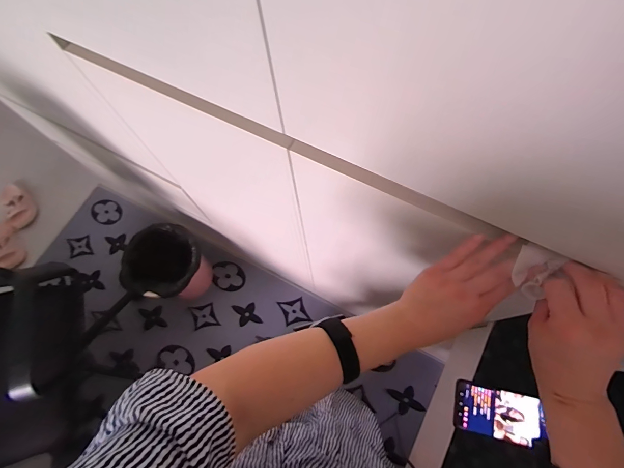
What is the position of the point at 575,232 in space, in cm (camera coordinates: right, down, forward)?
(27.2, -0.2, 34.4)

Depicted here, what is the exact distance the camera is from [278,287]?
1.53m

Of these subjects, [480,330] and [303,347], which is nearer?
[303,347]

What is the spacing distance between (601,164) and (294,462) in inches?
19.13

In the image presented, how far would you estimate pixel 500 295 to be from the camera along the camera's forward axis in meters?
0.36

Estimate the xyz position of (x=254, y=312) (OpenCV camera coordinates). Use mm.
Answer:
(-260, 357, 1513)

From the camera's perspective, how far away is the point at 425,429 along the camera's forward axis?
0.70 m

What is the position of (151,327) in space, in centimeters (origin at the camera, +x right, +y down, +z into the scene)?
(-73.7, 43.3, 153.7)

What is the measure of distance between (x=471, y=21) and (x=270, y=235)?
1.09m

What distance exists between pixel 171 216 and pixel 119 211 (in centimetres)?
39.3

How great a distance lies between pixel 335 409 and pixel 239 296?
3.179 feet

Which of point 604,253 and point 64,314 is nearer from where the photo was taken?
point 604,253

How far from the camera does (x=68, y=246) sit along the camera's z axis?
1.78 meters

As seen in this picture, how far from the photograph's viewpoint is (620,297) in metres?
0.31

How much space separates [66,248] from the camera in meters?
1.77

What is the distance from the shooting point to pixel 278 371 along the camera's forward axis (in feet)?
1.08

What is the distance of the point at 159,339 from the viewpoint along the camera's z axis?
1.53 meters

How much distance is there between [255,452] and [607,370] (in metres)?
0.40

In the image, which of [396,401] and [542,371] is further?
[396,401]

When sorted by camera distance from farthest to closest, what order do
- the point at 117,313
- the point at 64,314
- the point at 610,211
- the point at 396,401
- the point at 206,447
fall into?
the point at 117,313, the point at 396,401, the point at 64,314, the point at 610,211, the point at 206,447

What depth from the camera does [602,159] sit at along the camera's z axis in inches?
13.04

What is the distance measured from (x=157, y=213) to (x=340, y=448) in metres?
1.59

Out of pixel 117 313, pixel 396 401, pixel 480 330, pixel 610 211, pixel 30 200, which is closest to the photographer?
pixel 610 211
